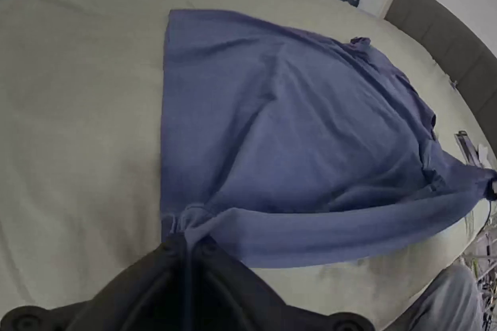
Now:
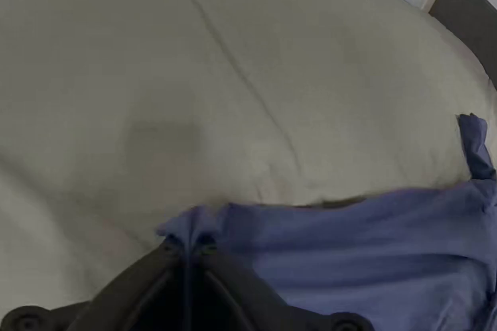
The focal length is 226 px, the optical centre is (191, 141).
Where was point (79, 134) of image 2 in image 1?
[143, 48]
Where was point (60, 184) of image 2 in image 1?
[136, 61]
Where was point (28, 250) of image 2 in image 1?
[119, 82]
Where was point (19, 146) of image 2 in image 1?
[110, 52]
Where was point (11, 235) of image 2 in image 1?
[109, 78]
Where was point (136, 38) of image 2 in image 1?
[162, 20]
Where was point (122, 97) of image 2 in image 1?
[160, 38]
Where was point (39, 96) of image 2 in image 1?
[116, 37]
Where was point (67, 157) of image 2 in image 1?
[138, 54]
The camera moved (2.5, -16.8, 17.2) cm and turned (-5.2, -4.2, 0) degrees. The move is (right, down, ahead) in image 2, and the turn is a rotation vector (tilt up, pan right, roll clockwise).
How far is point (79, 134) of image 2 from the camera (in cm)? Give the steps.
Same point in image 1: (143, 48)
Lens distortion: too large to triangulate
Depth by eye ~ 14.2 cm
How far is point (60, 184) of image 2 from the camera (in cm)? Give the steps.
Same point in image 1: (136, 61)
Lens distortion: too large to triangulate
Depth by eye ~ 12.4 cm
